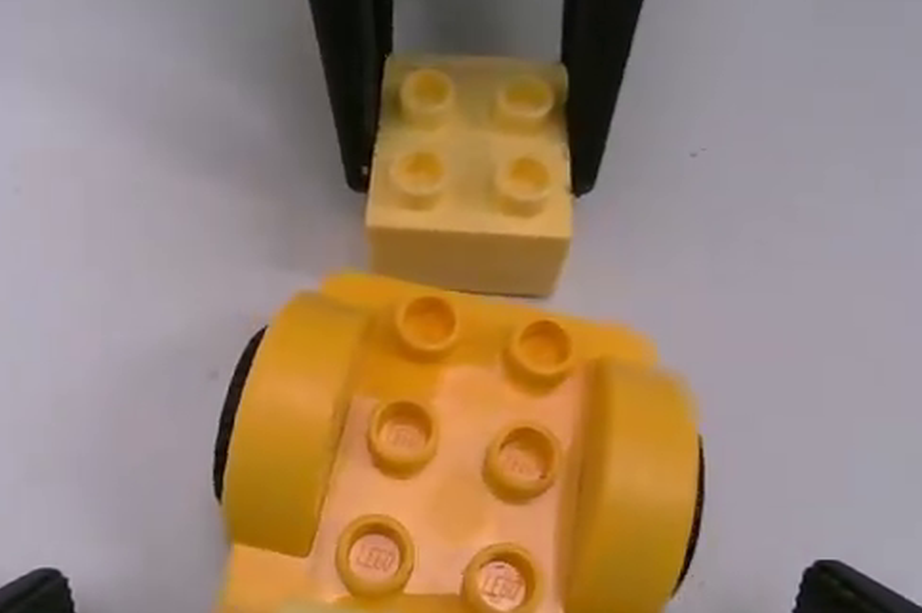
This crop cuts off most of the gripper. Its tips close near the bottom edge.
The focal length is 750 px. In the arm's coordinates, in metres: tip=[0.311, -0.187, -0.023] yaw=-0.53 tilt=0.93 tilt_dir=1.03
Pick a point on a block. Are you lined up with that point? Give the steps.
Block: pixel (469, 198)
Spot straight below the gripper: (437, 608)
Gap right in the picture ~ 0.005 m
Gap up in the picture ~ 0.059 m
Picture right, in the arm's axes = (cos(yaw), sin(yaw)) = (cos(-0.53), sin(-0.53)) = (0.863, -0.506)
Picture up, in the arm's axes = (-sin(yaw), cos(yaw)) = (0.506, 0.863)
Move = gap right * picture right + gap up * picture up = 0.005 * (0.863, -0.506) + 0.059 * (0.506, 0.863) = (0.034, 0.048) m
Goal = tip + move = (0.311, -0.187) + (0.034, 0.048) = (0.345, -0.139) m
Length of the move = sqrt(0.034**2 + 0.048**2) = 0.059 m
Lined up (within 0.02 m)? 0.059 >= 0.02, so no
